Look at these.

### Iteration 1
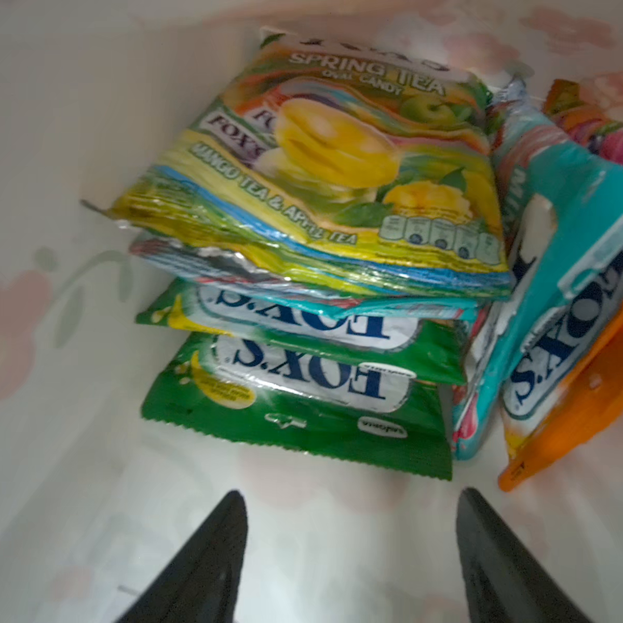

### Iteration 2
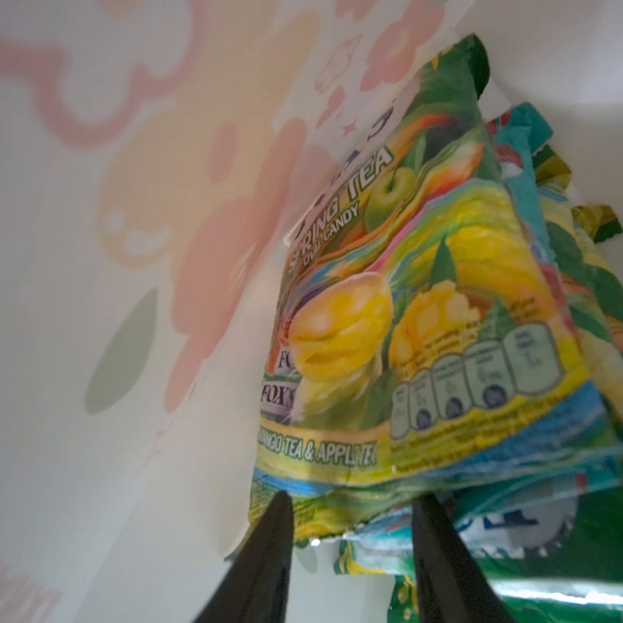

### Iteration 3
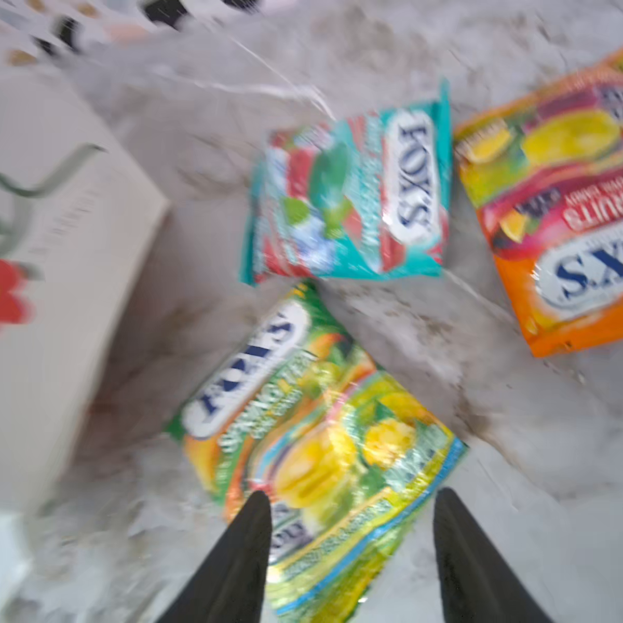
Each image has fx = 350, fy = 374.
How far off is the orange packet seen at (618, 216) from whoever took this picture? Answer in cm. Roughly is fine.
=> 20 cm.
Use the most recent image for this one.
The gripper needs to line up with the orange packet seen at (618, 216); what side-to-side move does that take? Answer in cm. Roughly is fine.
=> Right by 15 cm.
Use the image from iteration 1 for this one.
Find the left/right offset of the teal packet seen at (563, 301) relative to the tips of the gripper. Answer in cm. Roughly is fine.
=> Right by 7 cm.
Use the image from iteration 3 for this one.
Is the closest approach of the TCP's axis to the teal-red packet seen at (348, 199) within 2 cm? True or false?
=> False.
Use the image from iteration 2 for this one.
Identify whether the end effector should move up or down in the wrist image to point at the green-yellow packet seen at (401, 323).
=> Up.
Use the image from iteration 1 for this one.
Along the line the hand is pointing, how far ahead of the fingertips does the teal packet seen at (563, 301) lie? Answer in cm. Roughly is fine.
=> 4 cm.
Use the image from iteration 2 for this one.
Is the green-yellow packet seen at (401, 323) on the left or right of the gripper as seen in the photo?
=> Right.
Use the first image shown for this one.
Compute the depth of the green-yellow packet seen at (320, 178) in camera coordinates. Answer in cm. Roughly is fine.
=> 13 cm.
